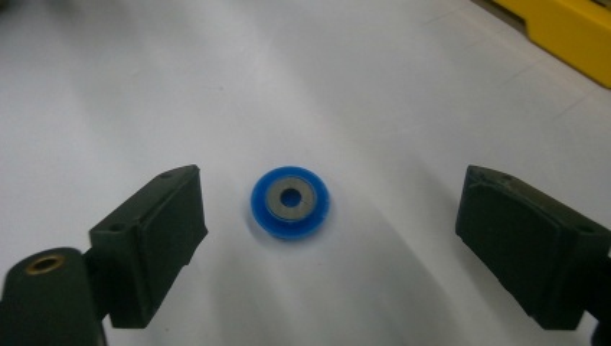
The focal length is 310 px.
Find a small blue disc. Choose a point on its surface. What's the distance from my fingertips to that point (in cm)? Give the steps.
Where the fingertips would meet: pixel (329, 191), depth: about 11.2 cm
Small blue disc: pixel (288, 198), depth: about 12.0 cm
Ahead = object depth - fingertip depth = 12.0 - 11.2 = 0.8 cm
Right of the fingertips: about -1.5 cm
Down from the fingertips: about 0.3 cm
Distance = sqrt(ahead^2 + right^2 + down^2) = sqrt(0.8^2 + (-1.5)^2 + 0.3^2) = 1.7 cm
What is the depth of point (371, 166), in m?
0.134
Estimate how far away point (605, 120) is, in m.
0.154
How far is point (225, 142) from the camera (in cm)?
13.8
